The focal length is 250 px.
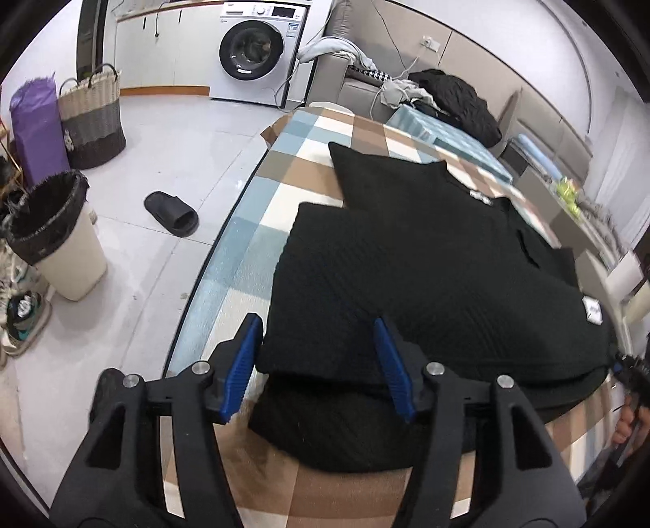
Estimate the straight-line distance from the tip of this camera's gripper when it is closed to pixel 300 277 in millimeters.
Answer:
36

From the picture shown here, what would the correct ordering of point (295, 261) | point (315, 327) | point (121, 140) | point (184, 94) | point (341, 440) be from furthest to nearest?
1. point (184, 94)
2. point (121, 140)
3. point (295, 261)
4. point (315, 327)
5. point (341, 440)

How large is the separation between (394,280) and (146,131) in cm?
193.7

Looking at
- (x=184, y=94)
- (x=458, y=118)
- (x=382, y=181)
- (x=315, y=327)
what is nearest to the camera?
(x=315, y=327)

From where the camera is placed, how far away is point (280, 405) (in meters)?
0.12

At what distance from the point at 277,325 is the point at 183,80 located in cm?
267.0

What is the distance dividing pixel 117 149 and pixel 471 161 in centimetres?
208.5

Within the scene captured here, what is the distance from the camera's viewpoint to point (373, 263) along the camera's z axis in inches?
6.74

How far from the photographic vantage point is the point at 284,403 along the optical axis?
0.12 meters

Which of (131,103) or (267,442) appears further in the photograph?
(131,103)

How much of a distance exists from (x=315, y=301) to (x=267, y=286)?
0.06 m

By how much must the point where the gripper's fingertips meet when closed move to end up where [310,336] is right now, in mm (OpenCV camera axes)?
(-4, 8, 1)

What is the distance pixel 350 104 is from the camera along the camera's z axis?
5.492 feet

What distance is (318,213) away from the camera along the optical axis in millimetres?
204

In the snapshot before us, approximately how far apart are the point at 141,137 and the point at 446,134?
6.480ft

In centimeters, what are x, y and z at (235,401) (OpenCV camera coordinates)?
(-2.7, 4.7, 7.0)

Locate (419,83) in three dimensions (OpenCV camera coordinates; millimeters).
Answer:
(807, -1373, 1540)

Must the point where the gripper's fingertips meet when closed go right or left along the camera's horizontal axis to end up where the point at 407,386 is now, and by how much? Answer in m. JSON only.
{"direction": "right", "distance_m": 0.028}

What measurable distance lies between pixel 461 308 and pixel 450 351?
32 millimetres

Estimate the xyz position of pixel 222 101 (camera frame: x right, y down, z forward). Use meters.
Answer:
(-0.874, -1.419, 1.871)

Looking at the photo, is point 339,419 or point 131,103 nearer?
point 339,419

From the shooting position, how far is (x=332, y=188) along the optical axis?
30.1cm

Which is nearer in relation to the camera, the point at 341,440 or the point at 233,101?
the point at 341,440

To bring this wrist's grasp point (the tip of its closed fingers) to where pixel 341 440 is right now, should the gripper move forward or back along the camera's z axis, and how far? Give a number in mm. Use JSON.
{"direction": "back", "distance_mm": 29}

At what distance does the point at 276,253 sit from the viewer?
0.21 meters

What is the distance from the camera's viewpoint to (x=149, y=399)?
0.06 metres

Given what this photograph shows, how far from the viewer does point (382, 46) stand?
5.882 feet
